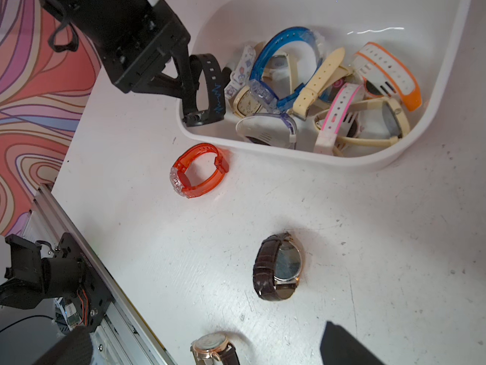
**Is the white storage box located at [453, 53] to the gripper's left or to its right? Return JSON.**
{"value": "right"}

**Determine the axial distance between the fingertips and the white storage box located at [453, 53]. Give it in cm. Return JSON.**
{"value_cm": 13}

